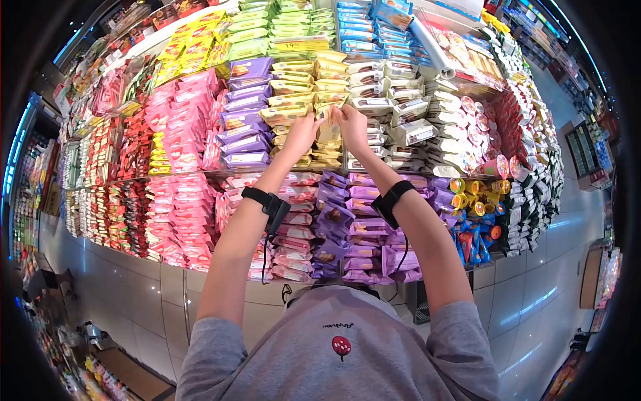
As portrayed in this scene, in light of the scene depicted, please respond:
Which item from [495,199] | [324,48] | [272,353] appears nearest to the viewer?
[272,353]

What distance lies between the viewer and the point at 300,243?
1.790ft

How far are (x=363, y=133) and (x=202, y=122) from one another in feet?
1.35

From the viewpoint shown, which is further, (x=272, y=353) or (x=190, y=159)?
(x=190, y=159)

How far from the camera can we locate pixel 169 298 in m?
1.48

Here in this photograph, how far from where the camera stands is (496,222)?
51.3 cm

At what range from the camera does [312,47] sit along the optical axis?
42.8 cm

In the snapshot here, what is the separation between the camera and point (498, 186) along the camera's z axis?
1.512 feet

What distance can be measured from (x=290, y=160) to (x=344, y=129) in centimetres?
12.6

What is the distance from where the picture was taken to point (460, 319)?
15.6cm

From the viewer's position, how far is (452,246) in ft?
0.77

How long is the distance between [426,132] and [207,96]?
0.58m

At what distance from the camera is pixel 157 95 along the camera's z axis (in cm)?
43.3

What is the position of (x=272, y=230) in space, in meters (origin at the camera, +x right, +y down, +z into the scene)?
(-0.081, 0.056, 0.382)

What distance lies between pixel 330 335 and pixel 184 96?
0.65m

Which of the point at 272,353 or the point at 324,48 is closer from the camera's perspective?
the point at 272,353

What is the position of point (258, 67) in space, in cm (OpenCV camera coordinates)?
(-13.6, -32.3, 40.5)

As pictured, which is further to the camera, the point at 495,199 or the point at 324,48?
the point at 495,199

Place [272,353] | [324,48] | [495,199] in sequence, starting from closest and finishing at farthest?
[272,353]
[324,48]
[495,199]

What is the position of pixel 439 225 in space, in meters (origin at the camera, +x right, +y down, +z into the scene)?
(0.174, 0.034, 0.251)

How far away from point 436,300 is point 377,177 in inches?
8.59

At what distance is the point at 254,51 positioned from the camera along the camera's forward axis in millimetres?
411

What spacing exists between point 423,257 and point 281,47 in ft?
1.90
